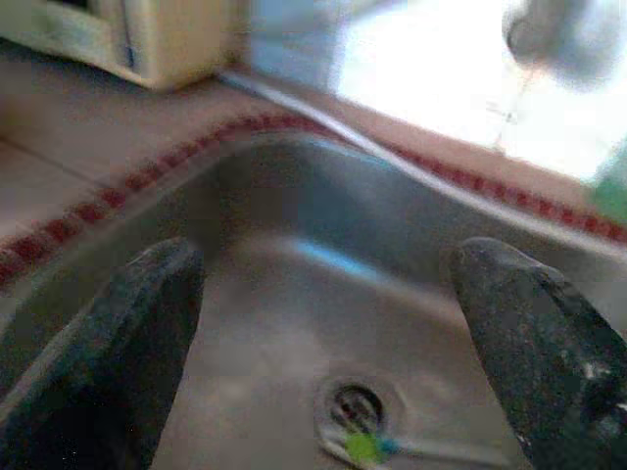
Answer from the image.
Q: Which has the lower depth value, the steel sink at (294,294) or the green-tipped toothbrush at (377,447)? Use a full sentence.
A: Of the steel sink at (294,294) and the green-tipped toothbrush at (377,447), the shallower in depth is the green-tipped toothbrush.
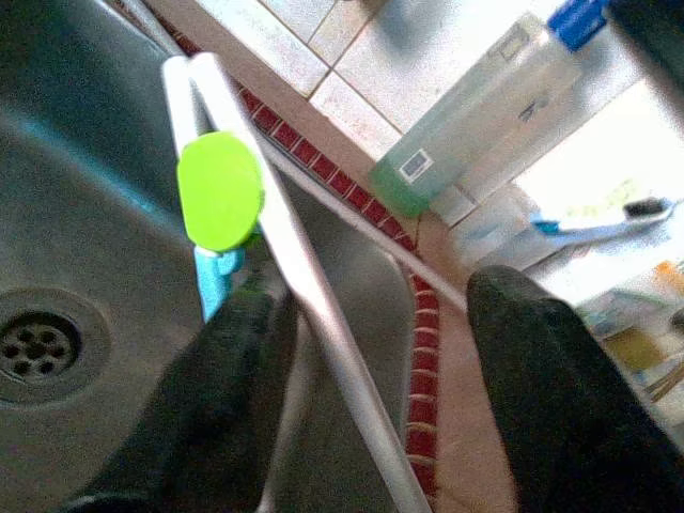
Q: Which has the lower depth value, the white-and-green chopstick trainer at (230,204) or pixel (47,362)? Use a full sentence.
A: Of the white-and-green chopstick trainer at (230,204) and pixel (47,362), the shallower in depth is the white-and-green chopstick trainer at (230,204).
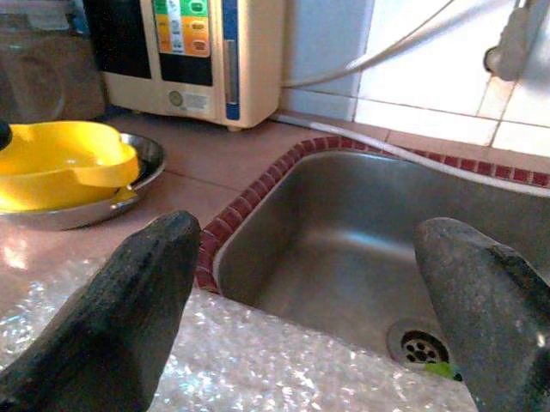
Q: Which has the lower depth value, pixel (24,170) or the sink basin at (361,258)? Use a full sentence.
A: Of pixel (24,170) and the sink basin at (361,258), the shallower in depth is pixel (24,170).
